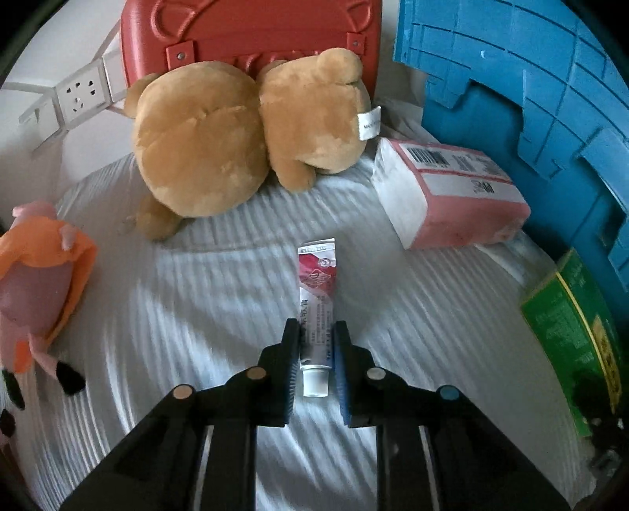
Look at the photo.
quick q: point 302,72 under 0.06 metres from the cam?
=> no
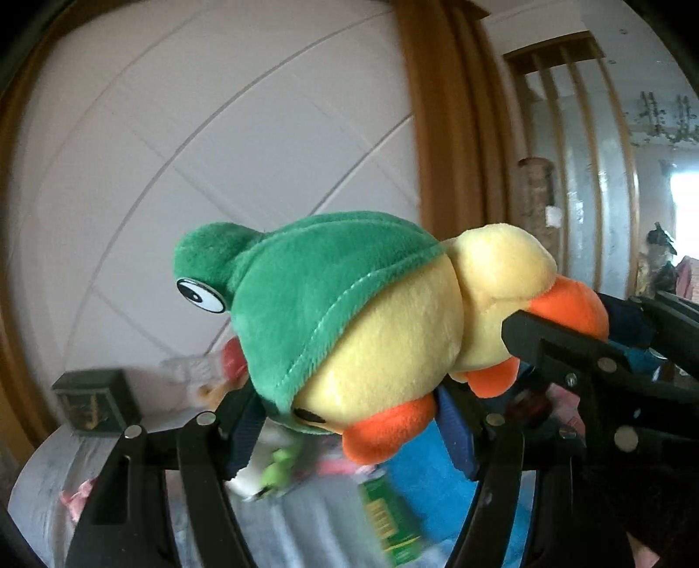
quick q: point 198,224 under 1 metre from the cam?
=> yes
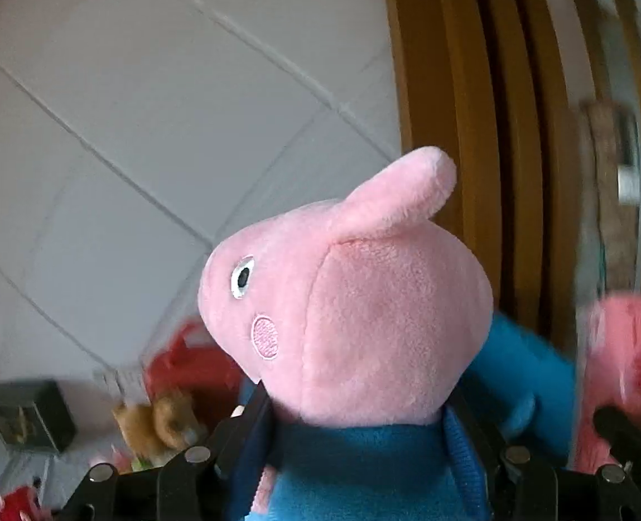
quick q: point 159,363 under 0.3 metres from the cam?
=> no
